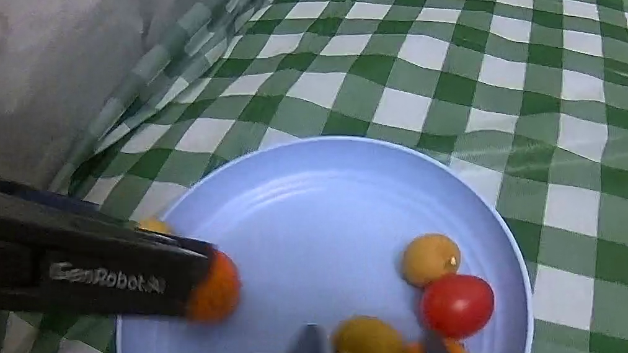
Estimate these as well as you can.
**Before I do anything, I need to know how wide the red tomato is.**
Around 33 mm

**I'm curious how wide the brownish-yellow fruit at (430, 257) is.**
Around 29 mm

**Looking at this photo, what's the depth of the round pale-blue plate?**
Around 250 mm

